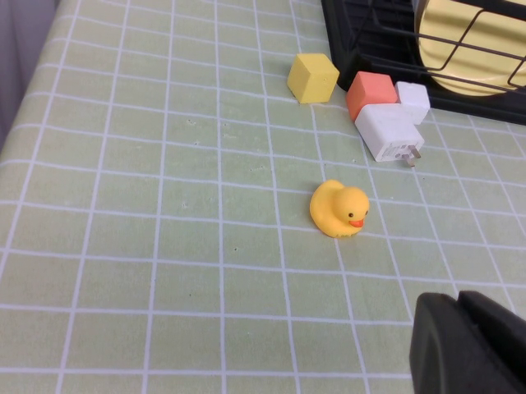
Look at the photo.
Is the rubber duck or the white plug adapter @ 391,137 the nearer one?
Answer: The rubber duck is nearer the lens.
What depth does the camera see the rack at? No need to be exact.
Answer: About 22 inches.
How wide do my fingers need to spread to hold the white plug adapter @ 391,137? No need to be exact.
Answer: About 2 inches.
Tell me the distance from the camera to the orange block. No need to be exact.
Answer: Maybe 19 inches.
